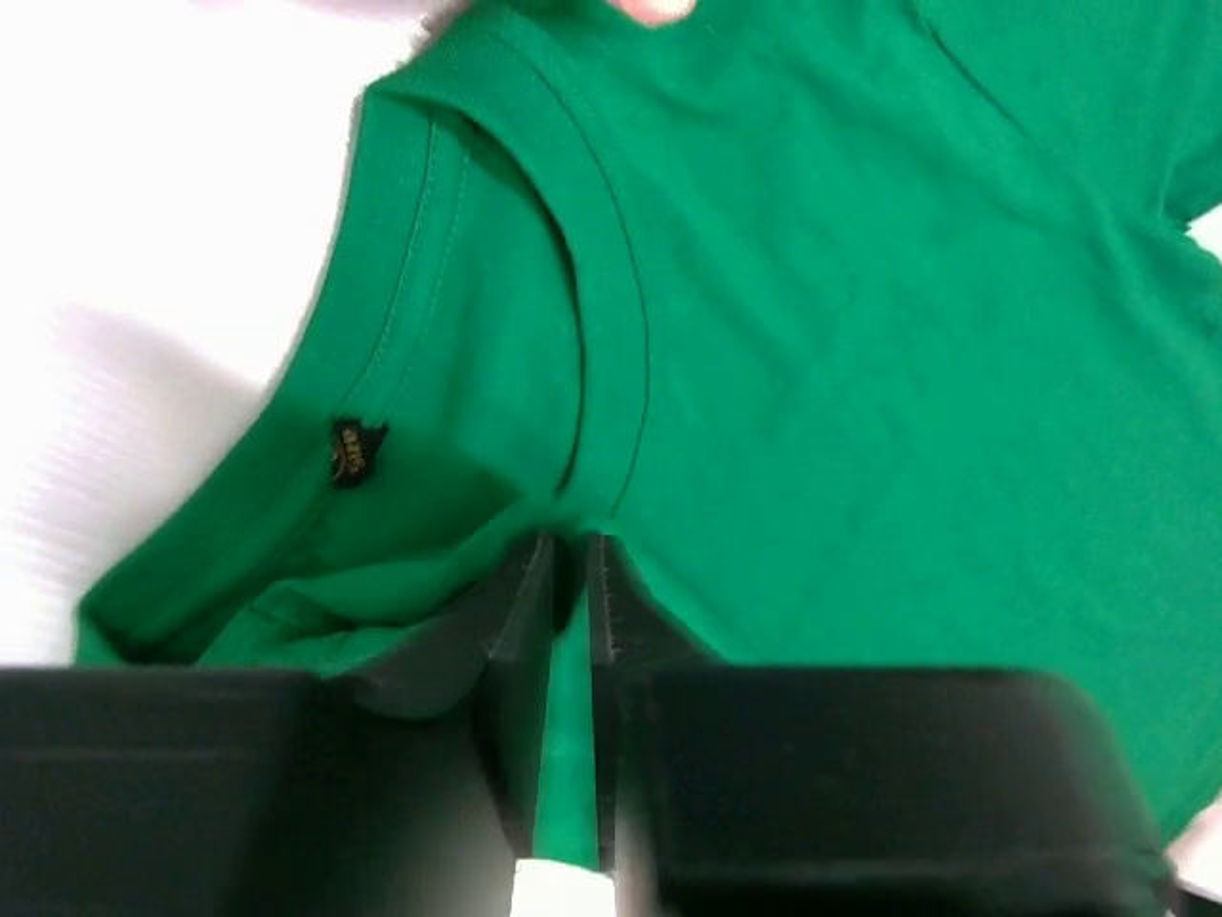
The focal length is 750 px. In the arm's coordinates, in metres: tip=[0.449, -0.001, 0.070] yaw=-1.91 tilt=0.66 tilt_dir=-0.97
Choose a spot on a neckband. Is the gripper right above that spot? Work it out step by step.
Neckband: pixel (602, 325)
Going straight down, the gripper lands at: (502, 473)
Gap right in the image: about 0.028 m
Gap up in the image: about 0.034 m
Image right, in the arm's axes = (cos(yaw), sin(yaw)) = (cos(-1.91), sin(-1.91)) = (-0.333, -0.943)
Image up, in the arm's axes = (-sin(yaw), cos(yaw)) = (0.943, -0.333)
Move = gap right * image right + gap up * image up = 0.028 * (-0.333, -0.943) + 0.034 * (0.943, -0.333) = (0.023, -0.038) m
New position = tip + move = (0.449, -0.001) + (0.023, -0.038) = (0.472, -0.039) m
Length of the move = sqrt(0.023^2 + (-0.038)^2) = 0.044 m
Lined up (within 0.02 m)? 0.044 >= 0.02, so no
